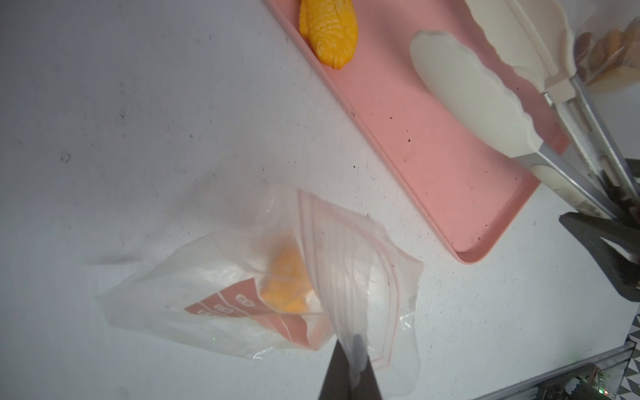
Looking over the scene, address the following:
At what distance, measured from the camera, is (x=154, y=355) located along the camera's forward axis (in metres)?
0.156

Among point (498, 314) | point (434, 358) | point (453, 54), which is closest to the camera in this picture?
point (453, 54)

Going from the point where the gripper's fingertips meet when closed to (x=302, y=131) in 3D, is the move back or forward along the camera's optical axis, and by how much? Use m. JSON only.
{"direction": "forward", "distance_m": 0.068}

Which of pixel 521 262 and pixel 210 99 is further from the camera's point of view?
pixel 521 262

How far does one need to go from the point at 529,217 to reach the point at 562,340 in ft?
0.917

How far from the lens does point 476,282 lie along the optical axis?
27.0cm

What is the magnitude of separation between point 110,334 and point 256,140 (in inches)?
5.92

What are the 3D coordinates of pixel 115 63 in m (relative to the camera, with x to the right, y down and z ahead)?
(-0.119, -0.075, 0.121)

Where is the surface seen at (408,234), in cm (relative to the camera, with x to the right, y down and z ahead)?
(7.2, 2.1, 21.8)

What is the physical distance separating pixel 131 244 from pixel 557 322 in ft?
1.851

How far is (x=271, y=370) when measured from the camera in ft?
0.630

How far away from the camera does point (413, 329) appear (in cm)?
24.8

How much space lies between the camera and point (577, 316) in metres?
0.392

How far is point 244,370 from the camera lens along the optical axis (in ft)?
0.599

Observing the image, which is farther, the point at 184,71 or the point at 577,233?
the point at 577,233

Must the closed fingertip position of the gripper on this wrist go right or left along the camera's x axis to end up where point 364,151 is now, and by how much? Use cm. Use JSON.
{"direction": "right", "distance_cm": 2.4}

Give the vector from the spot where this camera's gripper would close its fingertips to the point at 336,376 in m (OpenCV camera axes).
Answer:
(0.000, -0.002, -0.025)

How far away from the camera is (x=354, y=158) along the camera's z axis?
18.2cm

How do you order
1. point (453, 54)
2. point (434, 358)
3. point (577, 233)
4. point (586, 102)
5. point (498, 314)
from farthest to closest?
point (498, 314) > point (434, 358) > point (577, 233) > point (586, 102) > point (453, 54)

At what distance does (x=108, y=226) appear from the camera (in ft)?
0.438

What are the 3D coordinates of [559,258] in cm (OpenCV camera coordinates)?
(32.7, 6.3, 32.7)

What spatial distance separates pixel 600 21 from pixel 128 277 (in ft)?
1.614

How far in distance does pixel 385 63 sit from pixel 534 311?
15.41 inches

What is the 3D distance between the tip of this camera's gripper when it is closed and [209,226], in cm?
11.2

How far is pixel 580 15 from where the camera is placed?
24.1 cm

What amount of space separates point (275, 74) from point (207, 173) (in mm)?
77

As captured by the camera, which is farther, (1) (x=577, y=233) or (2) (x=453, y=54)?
(1) (x=577, y=233)
